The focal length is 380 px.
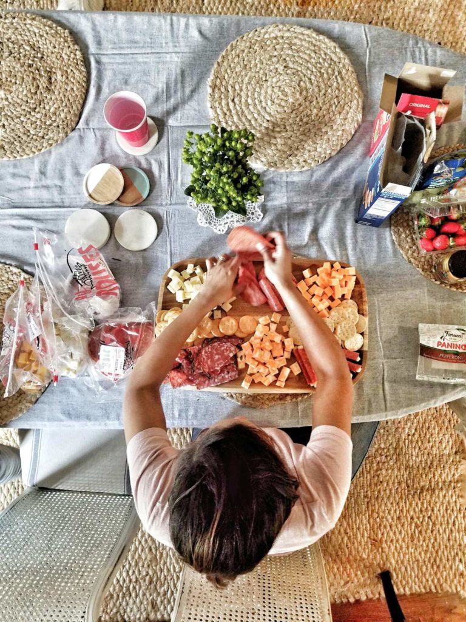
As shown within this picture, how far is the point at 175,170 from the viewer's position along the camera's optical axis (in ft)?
3.89

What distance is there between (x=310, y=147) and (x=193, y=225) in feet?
1.41

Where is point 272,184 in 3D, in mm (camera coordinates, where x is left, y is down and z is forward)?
(-122, -394, 1176)

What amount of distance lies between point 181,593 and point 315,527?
49 centimetres

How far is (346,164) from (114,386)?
0.97 m

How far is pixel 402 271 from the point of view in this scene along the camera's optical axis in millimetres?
1140

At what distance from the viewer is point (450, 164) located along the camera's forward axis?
0.97 meters

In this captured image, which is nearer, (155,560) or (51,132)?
(51,132)

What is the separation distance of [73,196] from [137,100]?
348 mm

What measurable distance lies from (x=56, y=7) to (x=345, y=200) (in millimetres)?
1726

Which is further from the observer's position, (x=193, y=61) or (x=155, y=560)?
(x=155, y=560)

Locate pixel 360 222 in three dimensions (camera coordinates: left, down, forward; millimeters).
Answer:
(-389, -272, 1149)

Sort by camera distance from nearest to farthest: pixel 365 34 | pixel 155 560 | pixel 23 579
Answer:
pixel 23 579
pixel 365 34
pixel 155 560

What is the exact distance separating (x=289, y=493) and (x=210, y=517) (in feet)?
0.49

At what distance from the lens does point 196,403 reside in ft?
3.67

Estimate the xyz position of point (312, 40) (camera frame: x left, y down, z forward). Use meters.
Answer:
(-0.24, -0.82, 1.14)

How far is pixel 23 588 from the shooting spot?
94 centimetres

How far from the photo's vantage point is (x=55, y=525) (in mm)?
1106

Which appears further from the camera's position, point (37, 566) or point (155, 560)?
point (155, 560)

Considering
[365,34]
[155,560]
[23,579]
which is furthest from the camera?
[155,560]

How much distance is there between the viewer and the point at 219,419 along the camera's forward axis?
111 cm

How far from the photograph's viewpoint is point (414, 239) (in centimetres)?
113

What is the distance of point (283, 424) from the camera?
1113 millimetres
